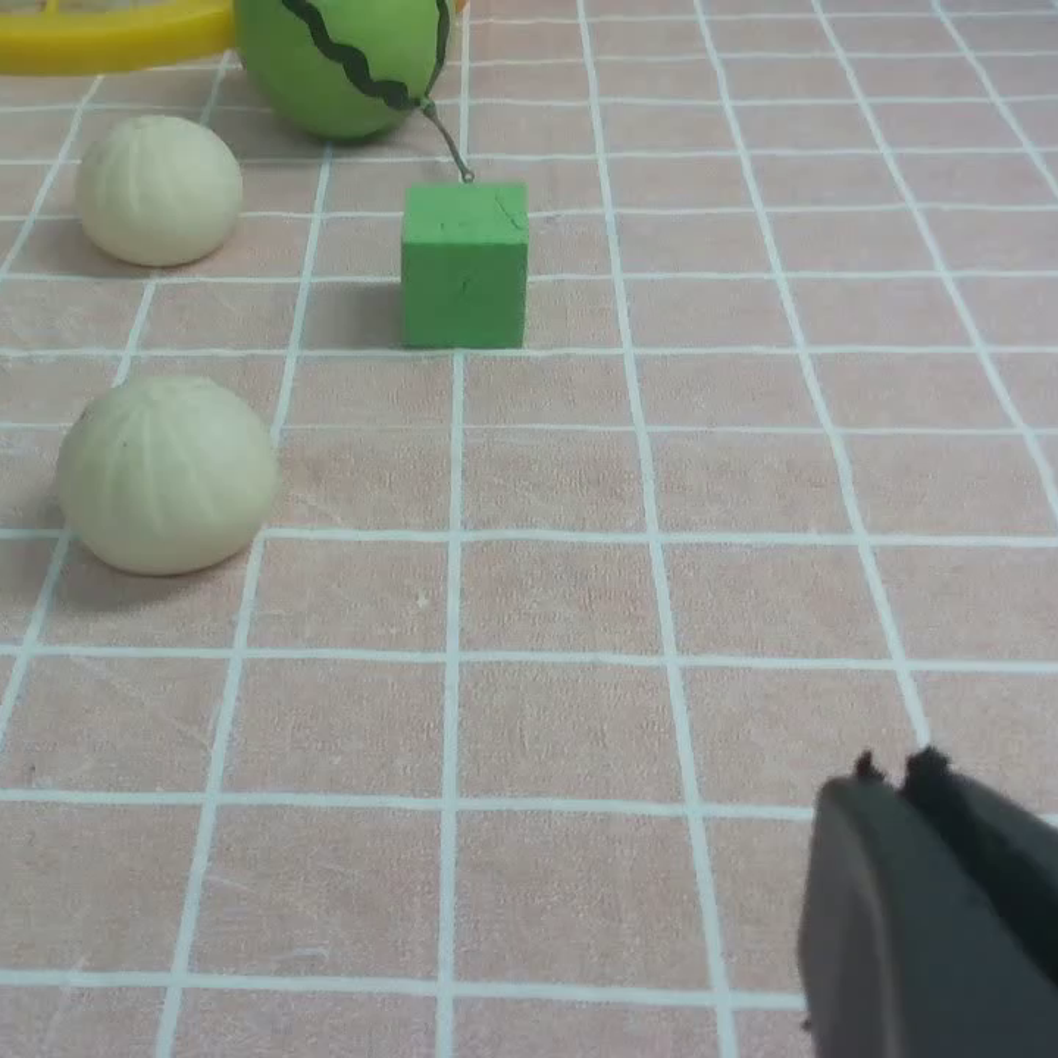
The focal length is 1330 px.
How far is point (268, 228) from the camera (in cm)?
45.8
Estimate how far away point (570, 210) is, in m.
0.457
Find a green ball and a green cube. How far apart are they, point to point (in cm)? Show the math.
Green ball: at (341, 60), depth: about 45.1 cm
Green cube: at (465, 265), depth: about 38.1 cm
Offset in the image plane: about 9.1 cm
Depth offset = 45.1 - 38.1 = 7.0 cm
Distance = sqrt(offset in the image plane^2 + depth offset^2) = sqrt(9.1^2 + 7.0^2) = 11.5 cm
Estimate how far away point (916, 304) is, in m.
0.403
